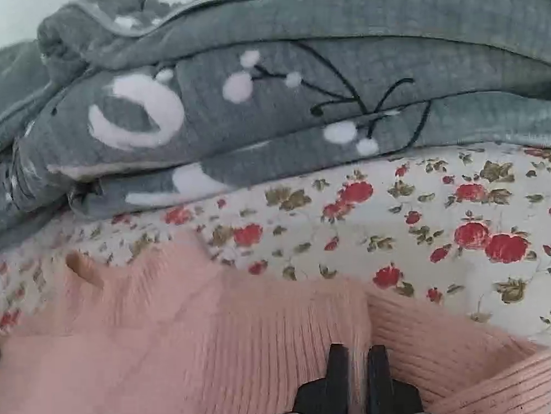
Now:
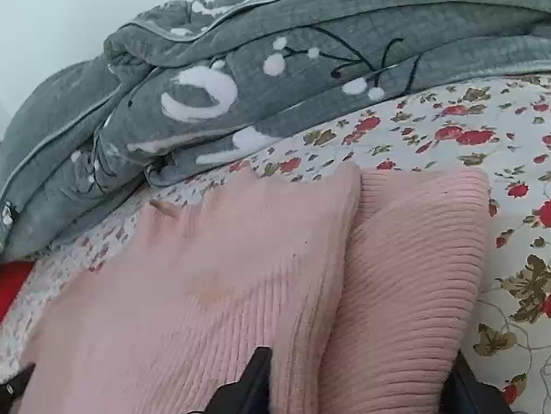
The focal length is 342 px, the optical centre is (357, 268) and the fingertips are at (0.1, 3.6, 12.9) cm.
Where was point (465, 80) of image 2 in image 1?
[478, 144]
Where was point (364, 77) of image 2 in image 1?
[354, 122]
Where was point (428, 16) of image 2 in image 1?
[453, 57]
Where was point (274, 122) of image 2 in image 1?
[228, 164]
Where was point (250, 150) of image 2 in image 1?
[193, 196]
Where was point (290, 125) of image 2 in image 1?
[249, 172]
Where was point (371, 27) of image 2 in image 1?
[377, 57]
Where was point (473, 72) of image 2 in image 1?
[488, 135]
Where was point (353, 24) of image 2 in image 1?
[353, 50]
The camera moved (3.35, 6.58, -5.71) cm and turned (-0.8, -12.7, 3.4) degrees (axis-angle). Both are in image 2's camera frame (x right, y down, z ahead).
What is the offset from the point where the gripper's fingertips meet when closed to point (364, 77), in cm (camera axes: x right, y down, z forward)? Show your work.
Same point in image 1: (354, 122)
Lens distortion: significant, but it mostly cancels in the depth
With the camera's turn undone = (354, 122) rotated by (0.8, 12.7, -3.4) degrees = (422, 111)
Shift in x = 422 - 364 = 58 px
Pixels from centre = 422 - 357 = 65 px
Depth = (focal length × move right - pixels from centre × move ahead) / shift = (342 × 3.35 - 65 × (-5.71)) / 58 = (1145.7 - (-371.15)) / 58 = 1516.85 / 58 = 26.2 cm
Right of the camera ≈ 0.6 cm
Down from the camera ≈ -16.5 cm
From the fingertips = (right, down, depth) - fingertips = (0.6, -16.5, 26.2) - (0.1, 3.6, 12.9) = (0.5, -20.1, 13.3) cm
Between the fingers? no
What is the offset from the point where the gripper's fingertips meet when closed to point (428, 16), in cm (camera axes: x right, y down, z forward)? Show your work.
Same point in image 1: (453, 57)
Lens distortion: significant, but it mostly cancels in the depth
With the camera's turn undone = (453, 57) rotated by (0.8, 12.7, -3.4) degrees = (528, 23)
Shift in x = 528 - 428 = 100 px
Pixels from centre = 528 - 357 = 171 px
Depth = (focal length × move right - pixels from centre × move ahead) / shift = (342 × 3.35 - 171 × (-5.71)) / 100 = (1145.7 - (-976.41)) / 100 = 2122.11 / 100 = 21.2 cm
Right of the camera ≈ 5.7 cm
Down from the camera ≈ -20.0 cm
From the fingertips = (right, down, depth) - fingertips = (5.7, -20.0, 21.2) - (0.1, 3.6, 12.9) = (5.6, -23.6, 8.3) cm
Between the fingers? no
